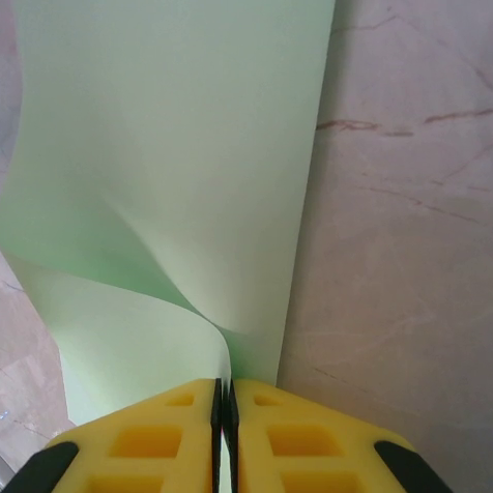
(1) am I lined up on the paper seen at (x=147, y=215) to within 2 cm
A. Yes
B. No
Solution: B
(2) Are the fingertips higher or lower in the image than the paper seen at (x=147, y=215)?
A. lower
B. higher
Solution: A
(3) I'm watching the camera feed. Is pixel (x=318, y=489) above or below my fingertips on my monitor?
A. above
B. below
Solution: B
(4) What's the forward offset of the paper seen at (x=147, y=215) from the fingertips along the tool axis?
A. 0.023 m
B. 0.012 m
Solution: A
